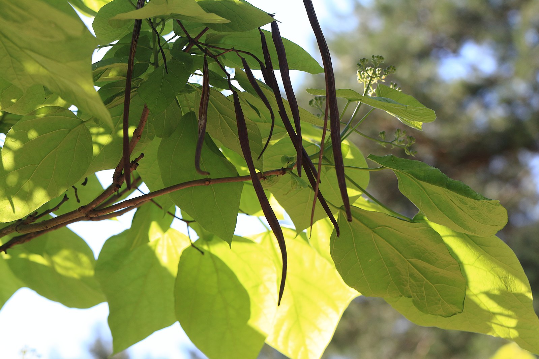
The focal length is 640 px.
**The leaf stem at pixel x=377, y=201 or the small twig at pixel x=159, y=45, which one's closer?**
small twig

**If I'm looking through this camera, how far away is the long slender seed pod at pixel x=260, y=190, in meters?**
0.737

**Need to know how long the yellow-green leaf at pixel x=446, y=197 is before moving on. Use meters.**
0.200

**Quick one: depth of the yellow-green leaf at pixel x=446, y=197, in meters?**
0.853

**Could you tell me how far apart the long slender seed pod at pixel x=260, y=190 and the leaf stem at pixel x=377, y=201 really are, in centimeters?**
38.3

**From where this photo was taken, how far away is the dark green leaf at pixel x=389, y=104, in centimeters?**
80.5

